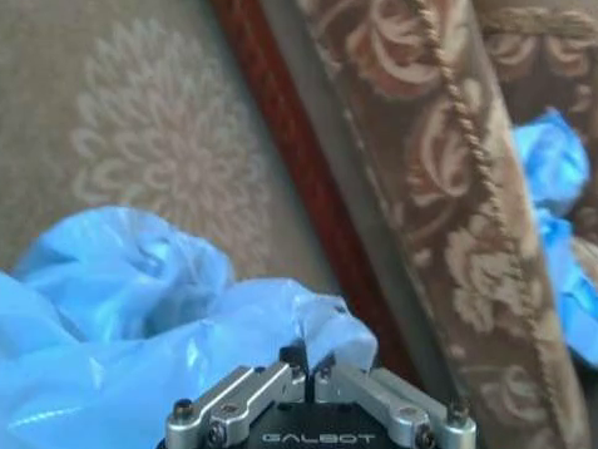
Looking at the spot at pixel [594, 118] and the spot at pixel [346, 410], what sits nearer the lens is the spot at pixel [346, 410].
The spot at pixel [271, 253] and the spot at pixel [593, 119] sit about 0.980 m from each other.
By my estimate, the spot at pixel [494, 282] is 0.749 m from the camera.
